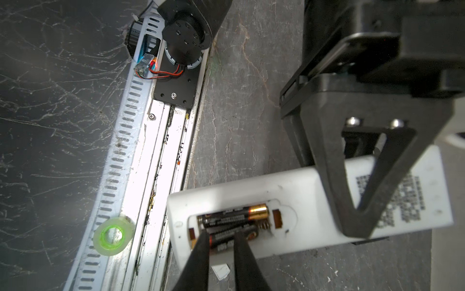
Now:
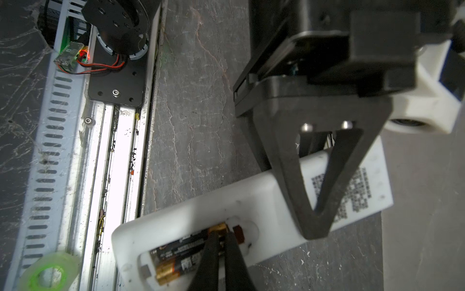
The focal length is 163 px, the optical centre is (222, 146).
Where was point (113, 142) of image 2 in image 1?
[167, 135]
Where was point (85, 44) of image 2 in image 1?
[155, 56]
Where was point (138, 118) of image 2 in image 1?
[187, 118]
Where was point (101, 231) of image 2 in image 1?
[150, 208]
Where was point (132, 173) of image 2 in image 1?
[178, 163]
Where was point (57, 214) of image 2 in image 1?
[122, 187]
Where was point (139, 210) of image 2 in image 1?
hidden
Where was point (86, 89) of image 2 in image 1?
[152, 91]
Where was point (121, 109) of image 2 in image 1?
[176, 109]
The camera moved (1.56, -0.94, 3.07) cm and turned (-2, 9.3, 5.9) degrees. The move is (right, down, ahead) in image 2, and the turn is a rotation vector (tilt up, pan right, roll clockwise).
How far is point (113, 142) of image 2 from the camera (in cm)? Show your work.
Same point in image 1: (167, 135)
Lens distortion: small
With the camera's turn undone = (167, 135) rotated by (2, -9.3, -5.9) degrees = (134, 136)
Parallax in x = 134 - 113 = 21 px
Pixels from centre = 134 - 222 = -88 px
Depth = (focal length * move right - pixels from centre * move ahead) / parallax = (163 * 1.56 - (-88) * 3.07) / 21 = (254.28 - (-270.16)) / 21 = 524.44 / 21 = 25.0 cm
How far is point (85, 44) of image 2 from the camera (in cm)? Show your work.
Same point in image 1: (155, 56)
Lens distortion: small, but non-square pixels can throw off triangulation
Estimated depth: about 24.6 cm
